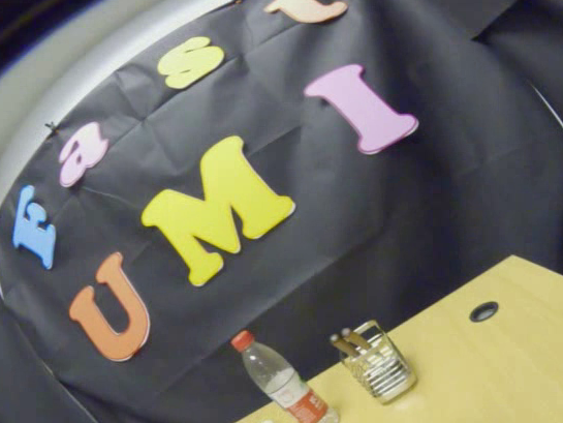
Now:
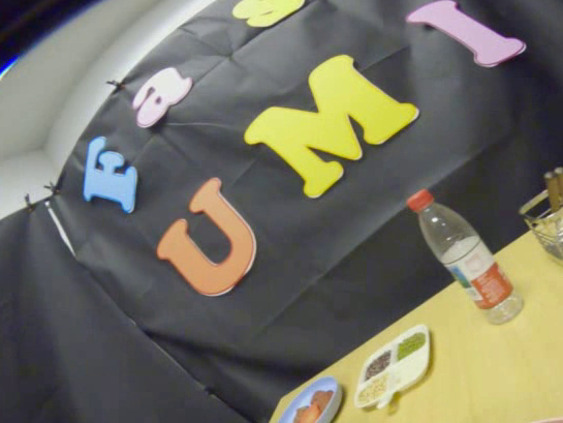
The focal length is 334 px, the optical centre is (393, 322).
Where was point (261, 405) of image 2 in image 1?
out of view
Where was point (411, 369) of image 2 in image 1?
out of view
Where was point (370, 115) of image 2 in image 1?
[249, 207]
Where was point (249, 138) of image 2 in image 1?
[145, 219]
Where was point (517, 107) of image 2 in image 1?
[391, 200]
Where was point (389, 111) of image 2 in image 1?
[268, 204]
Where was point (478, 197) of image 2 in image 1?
[341, 299]
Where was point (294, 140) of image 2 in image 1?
[182, 227]
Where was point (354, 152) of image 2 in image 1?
[233, 245]
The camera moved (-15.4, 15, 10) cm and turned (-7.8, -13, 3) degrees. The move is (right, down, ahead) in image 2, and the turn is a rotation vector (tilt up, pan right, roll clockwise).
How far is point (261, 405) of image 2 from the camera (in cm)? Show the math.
Match in image 1: out of view, so can't triangulate
Depth by eye ≈ 100.2 cm
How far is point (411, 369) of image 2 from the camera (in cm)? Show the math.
Match in image 1: out of view, so can't triangulate
Depth by eye ≈ 54.2 cm
